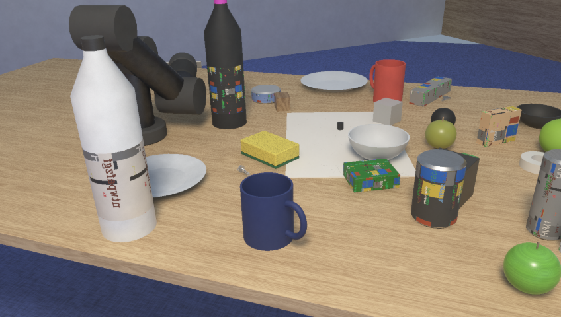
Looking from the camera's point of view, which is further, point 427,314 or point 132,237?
point 132,237

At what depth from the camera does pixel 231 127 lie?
1145mm

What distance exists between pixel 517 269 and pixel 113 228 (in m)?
0.577

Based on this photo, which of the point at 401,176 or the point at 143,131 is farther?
the point at 143,131

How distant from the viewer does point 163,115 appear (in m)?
1.249

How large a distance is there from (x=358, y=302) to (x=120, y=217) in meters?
0.377

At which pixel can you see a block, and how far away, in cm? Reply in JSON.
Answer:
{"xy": [388, 111], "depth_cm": 112.3}

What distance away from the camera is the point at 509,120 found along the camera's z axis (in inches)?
39.79

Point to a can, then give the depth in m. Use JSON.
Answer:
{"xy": [264, 94], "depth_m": 1.295}

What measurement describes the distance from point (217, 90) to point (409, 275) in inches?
25.81

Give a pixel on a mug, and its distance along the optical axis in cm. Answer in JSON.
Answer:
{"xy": [388, 79], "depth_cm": 124.2}

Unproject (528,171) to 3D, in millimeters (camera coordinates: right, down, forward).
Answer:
(489, 25, 907)

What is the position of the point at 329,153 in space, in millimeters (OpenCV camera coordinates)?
(107, -11, 999)

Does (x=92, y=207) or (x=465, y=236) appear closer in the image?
(x=465, y=236)

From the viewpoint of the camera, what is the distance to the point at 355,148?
949 mm

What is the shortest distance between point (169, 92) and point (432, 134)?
592 mm

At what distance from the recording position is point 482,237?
717 millimetres

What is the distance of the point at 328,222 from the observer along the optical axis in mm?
763

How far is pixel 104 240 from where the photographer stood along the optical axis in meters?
0.734

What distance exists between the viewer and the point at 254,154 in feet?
3.194
